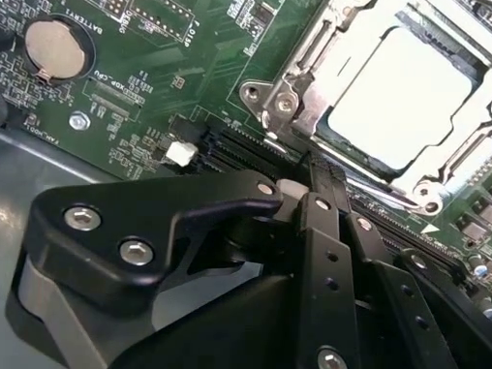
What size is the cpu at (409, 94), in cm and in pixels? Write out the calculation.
Actual size ≈ 4.4 cm
Edge pixels: (367, 154), (439, 53)
Size in the image = sqrt((439 - 367)^2 + (154 - 53)^2) = 124 px
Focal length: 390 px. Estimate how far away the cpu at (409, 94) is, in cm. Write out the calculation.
Distance = focal length * actual size / size in the image = 390 * 4.4 / 124 = 13.8 cm
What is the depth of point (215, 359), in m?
0.07
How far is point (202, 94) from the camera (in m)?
0.15
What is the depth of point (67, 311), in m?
0.07
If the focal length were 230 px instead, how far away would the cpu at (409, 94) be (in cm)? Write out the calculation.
Distance = focal length * actual size / size in the image = 230 * 4.4 / 124 = 8.2 cm
